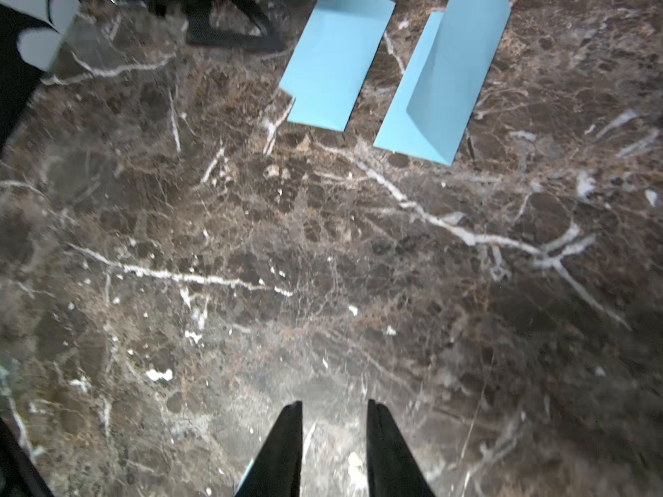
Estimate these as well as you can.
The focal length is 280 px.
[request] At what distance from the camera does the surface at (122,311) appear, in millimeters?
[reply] 273 mm
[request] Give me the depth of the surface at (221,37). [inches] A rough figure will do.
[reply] 13 in
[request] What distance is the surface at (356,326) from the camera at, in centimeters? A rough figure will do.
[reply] 20 cm
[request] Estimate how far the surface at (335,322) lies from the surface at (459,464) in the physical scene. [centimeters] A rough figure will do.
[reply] 11 cm
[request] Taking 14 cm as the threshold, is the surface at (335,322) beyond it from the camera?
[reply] yes
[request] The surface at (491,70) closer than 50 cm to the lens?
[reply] yes
